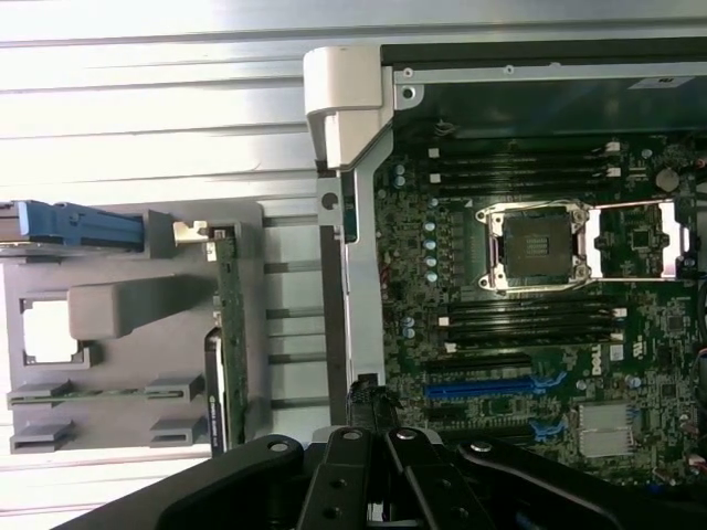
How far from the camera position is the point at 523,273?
364 millimetres

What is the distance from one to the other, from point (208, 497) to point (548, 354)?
1.138 ft

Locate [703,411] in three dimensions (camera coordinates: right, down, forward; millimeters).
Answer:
(299, 121, 367)

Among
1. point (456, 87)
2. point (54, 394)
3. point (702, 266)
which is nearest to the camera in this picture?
point (456, 87)

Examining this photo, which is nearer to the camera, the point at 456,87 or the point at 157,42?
the point at 456,87

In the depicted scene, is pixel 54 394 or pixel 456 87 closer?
pixel 456 87

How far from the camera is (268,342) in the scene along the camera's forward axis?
37.9 centimetres

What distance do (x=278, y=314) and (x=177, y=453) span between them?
0.152m

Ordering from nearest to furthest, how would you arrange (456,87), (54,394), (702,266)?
(456,87), (54,394), (702,266)

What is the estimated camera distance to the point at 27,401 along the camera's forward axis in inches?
13.50

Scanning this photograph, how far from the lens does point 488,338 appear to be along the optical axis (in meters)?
0.364

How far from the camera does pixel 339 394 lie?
366mm

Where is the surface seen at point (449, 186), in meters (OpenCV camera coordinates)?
(0.079, -0.069, 0.359)

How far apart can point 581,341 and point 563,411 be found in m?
0.065

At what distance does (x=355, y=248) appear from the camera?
225mm

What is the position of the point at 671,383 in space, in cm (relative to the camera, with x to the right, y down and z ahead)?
(27.7, 9.9, 37.4)

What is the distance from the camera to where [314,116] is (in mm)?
218

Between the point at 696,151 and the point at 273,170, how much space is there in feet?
1.193

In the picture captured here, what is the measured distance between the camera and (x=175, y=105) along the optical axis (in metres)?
0.370

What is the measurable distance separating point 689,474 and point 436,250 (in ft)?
0.989

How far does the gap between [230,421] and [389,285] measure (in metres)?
0.159

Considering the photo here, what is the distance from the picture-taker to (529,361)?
36.4cm

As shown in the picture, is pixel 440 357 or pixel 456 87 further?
pixel 440 357
